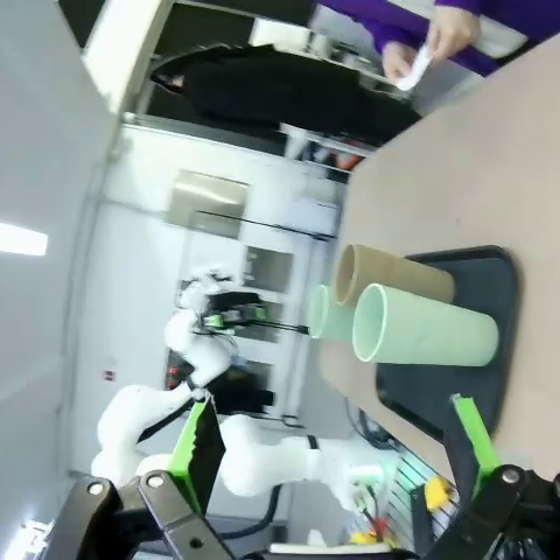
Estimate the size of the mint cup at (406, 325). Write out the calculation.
Real span ~ 17.5 cm
Edges: (353, 321), (498, 332)
Span in the image = sqrt((498 - 353)**2 + (332 - 321)**2) = 145 px
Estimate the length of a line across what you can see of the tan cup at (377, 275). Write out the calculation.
Real span ~ 16.7 cm
Edges: (335, 275), (450, 275)
Span in the image = 450 - 335 = 115 px
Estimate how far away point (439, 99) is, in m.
2.53
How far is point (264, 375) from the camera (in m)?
4.25
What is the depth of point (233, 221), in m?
4.21
